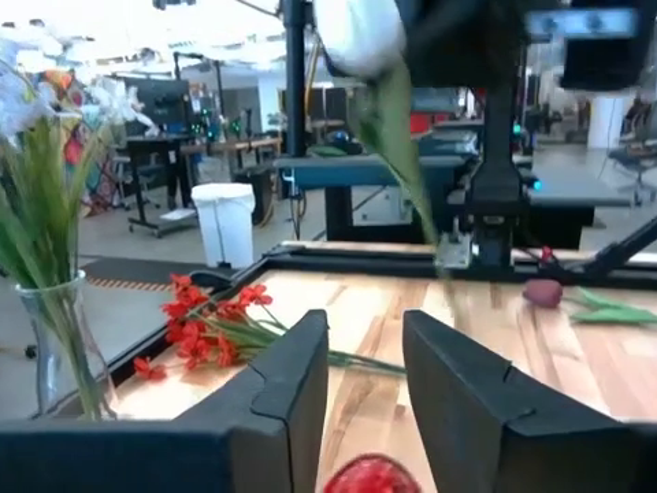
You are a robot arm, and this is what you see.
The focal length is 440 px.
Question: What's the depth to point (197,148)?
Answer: 464.3 cm

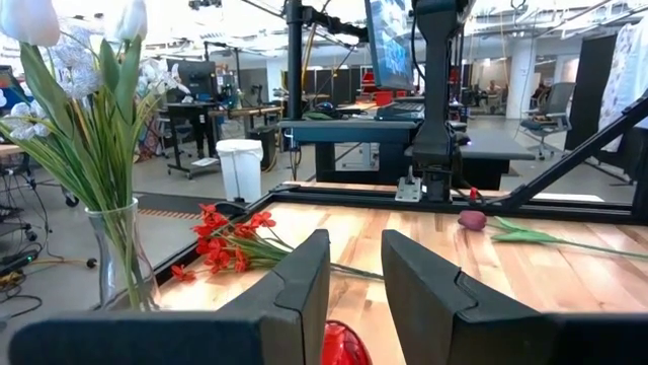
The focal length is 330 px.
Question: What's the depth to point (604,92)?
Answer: 358.7 cm

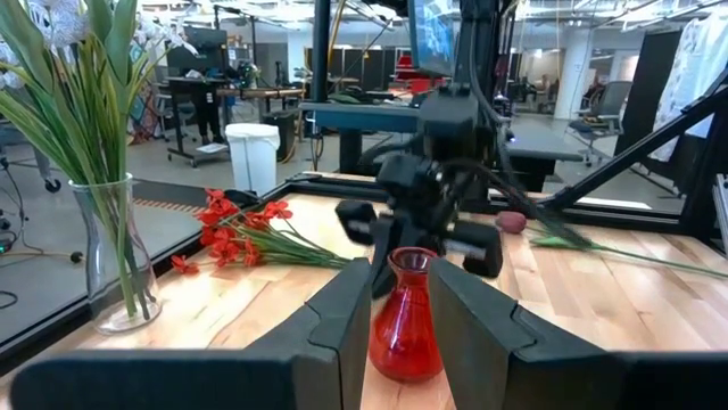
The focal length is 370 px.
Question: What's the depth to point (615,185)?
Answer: 369.8 cm

